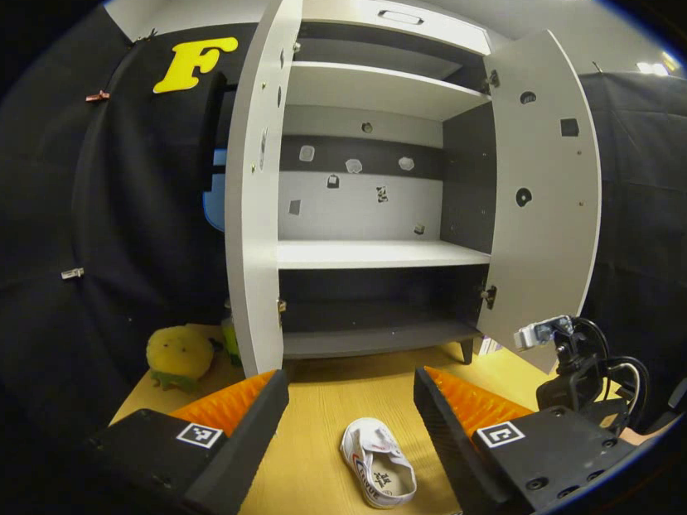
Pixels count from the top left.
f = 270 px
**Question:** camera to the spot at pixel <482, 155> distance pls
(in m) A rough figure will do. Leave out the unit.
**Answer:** 0.54

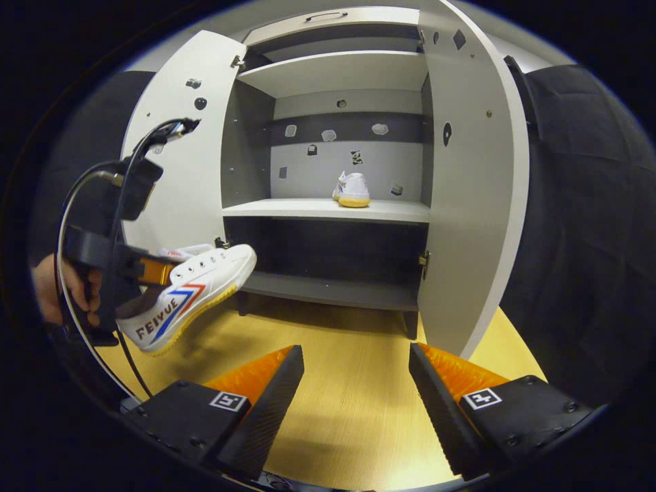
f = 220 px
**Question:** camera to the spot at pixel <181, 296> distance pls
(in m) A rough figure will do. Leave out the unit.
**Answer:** 0.21

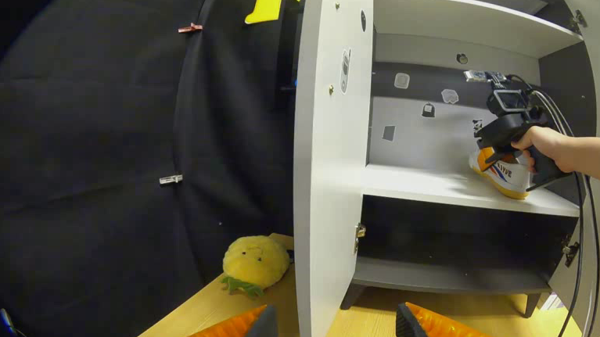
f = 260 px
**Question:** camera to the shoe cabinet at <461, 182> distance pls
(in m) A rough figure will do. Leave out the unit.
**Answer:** 0.45

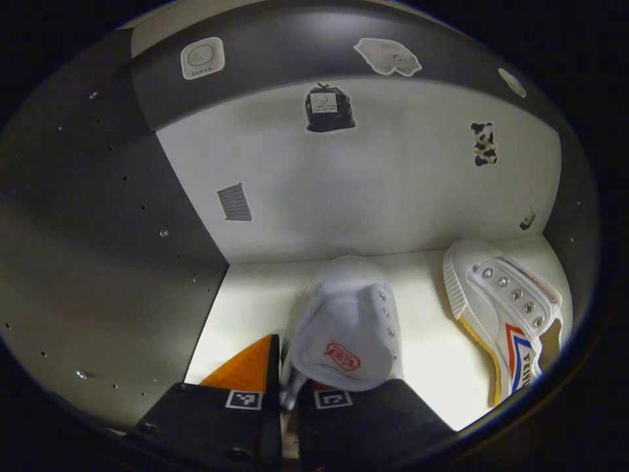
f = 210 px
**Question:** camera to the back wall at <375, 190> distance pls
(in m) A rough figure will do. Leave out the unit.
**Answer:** 0.17

